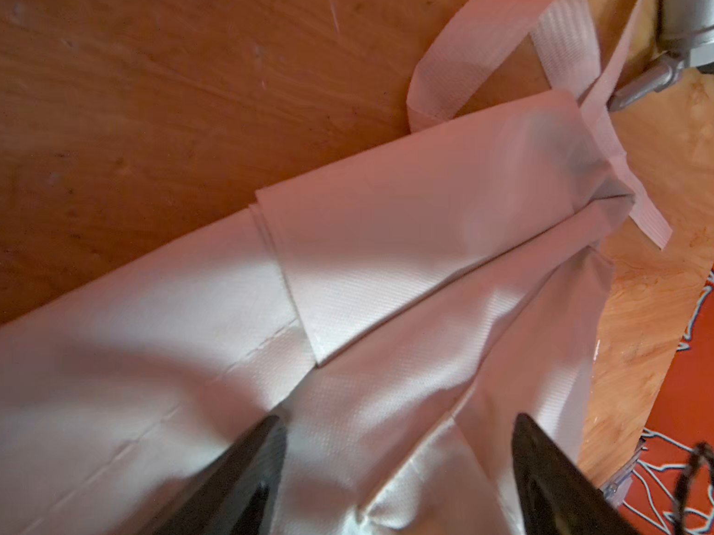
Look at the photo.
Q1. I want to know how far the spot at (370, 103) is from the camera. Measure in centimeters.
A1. 12.4 cm

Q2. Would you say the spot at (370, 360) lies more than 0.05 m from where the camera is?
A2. Yes

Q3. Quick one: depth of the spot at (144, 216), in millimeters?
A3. 106 mm

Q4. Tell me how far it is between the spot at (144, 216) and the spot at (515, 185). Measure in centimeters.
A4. 13.7 cm

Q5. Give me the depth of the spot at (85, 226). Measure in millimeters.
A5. 102 mm

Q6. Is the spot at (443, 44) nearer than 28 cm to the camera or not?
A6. Yes

